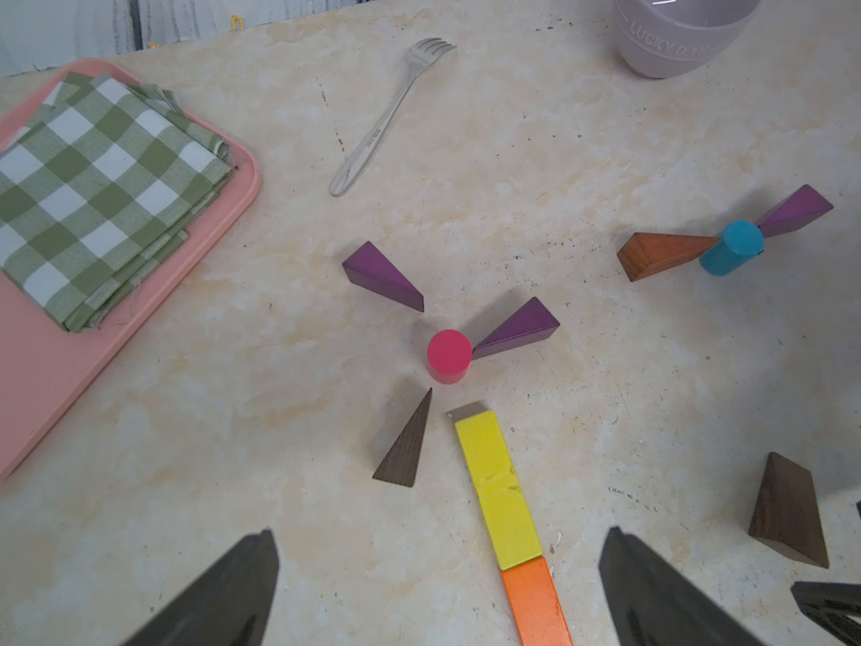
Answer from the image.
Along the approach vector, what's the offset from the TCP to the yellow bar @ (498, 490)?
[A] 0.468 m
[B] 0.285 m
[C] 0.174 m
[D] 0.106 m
D
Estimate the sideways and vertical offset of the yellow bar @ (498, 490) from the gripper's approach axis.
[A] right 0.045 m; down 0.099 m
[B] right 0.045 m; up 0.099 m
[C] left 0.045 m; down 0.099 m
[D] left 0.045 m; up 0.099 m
A
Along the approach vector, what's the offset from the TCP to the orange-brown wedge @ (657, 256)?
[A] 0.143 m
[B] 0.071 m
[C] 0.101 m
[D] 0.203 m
D
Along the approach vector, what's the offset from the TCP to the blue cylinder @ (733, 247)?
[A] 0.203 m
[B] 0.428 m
A
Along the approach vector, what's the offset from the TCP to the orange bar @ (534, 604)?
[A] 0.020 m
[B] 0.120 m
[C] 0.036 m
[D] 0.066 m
D
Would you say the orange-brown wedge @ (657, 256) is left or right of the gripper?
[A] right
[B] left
A
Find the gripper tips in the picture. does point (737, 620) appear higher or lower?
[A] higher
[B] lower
B
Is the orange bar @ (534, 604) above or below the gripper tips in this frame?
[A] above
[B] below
B
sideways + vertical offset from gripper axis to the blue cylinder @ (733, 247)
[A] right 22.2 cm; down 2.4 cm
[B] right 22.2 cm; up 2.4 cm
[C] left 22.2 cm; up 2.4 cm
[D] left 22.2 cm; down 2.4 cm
B
